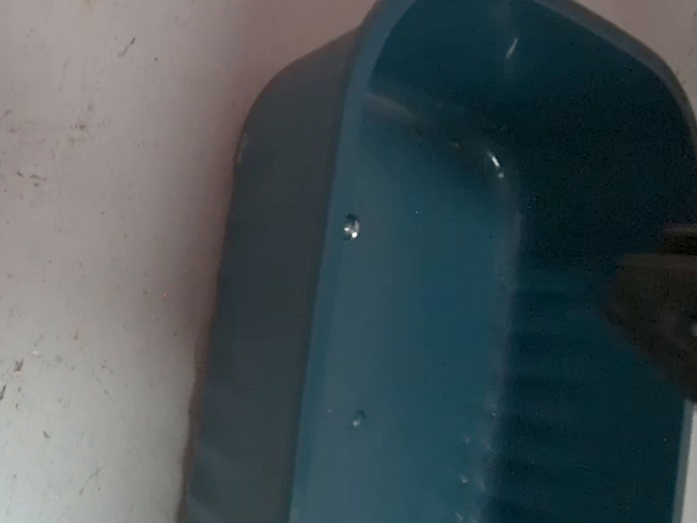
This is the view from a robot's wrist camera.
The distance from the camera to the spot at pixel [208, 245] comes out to 20.7 cm.
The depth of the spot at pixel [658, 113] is 26.0 cm.
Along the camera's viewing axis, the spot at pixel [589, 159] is 28.5 cm out.
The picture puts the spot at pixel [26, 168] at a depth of 16.6 cm.
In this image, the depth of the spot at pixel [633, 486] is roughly 27.4 cm.
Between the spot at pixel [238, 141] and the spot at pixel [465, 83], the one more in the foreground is the spot at pixel [238, 141].
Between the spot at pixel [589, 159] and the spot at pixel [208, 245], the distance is 15.0 cm.
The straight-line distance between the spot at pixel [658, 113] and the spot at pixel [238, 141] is 13.7 cm.
